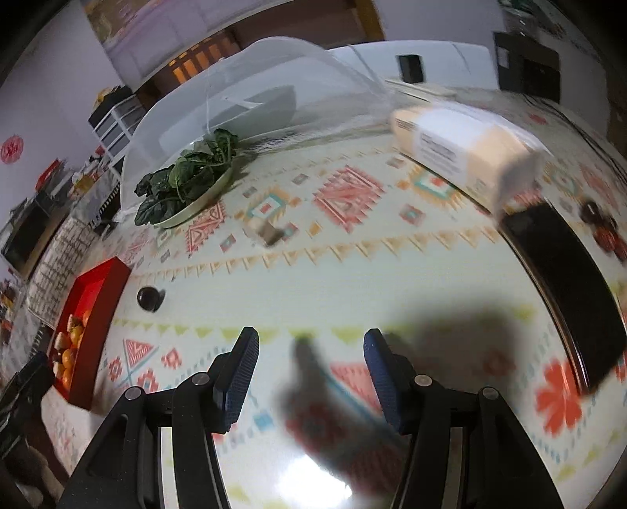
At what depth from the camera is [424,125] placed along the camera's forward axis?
175mm

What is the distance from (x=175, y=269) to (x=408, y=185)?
0.27 meters

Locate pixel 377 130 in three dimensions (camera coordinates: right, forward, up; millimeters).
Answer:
(95, 287, 196)

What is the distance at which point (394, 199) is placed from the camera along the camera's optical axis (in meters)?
0.20

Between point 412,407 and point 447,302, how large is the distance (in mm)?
94

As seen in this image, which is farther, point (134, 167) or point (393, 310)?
point (134, 167)

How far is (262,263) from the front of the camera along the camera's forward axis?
0.690 feet

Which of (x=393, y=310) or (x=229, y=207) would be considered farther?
(x=229, y=207)

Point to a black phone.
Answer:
(564,290)

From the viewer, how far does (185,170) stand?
277 millimetres

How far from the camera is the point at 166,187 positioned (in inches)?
11.73

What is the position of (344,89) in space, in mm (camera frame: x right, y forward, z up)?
(49, 264, 252)

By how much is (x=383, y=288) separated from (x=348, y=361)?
55 mm

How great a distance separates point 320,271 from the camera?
0.18 metres

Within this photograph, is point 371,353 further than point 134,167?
No

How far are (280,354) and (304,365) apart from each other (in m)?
0.02

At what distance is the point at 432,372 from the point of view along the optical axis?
0.12 m

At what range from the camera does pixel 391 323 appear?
143 mm
